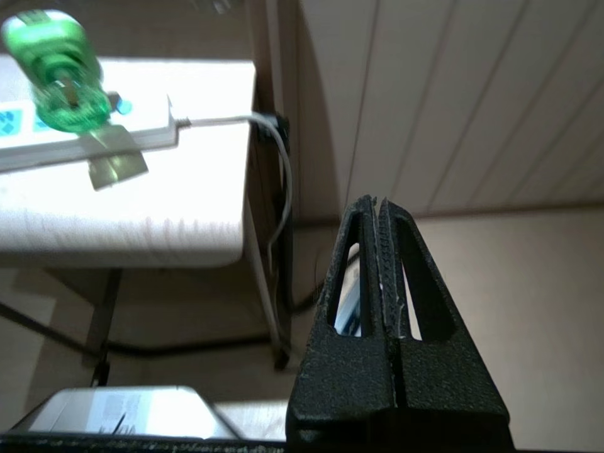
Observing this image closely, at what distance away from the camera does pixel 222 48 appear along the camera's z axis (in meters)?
0.503

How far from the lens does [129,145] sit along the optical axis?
1.362 feet

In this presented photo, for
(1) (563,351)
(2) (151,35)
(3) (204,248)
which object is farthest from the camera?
(1) (563,351)

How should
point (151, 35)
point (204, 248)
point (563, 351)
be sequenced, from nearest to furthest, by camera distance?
point (204, 248)
point (151, 35)
point (563, 351)

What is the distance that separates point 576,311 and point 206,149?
3.704 feet

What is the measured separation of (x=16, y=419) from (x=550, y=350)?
1.311 meters

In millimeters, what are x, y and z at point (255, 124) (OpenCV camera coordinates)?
(-51, -115, 462)

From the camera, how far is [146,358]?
1057mm

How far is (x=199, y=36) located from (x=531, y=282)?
1076mm

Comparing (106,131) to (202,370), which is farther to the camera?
(202,370)

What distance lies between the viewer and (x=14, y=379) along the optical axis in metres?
1.025

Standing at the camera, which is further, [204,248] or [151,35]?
[151,35]

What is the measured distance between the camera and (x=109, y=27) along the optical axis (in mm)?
530

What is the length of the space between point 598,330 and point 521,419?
1.144ft

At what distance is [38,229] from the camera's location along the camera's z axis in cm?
37.5

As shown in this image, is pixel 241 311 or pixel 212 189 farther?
pixel 241 311

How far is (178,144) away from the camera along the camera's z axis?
16.88 inches

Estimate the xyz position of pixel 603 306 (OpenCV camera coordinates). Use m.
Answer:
(0.863, 0.228, 1.068)

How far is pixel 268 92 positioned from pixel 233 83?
50mm

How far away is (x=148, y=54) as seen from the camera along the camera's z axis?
20.00 inches

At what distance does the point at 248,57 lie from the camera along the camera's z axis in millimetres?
495

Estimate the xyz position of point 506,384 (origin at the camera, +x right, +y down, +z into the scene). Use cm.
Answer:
(52.6, 40.6, 98.7)

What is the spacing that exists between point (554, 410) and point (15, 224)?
1.140m
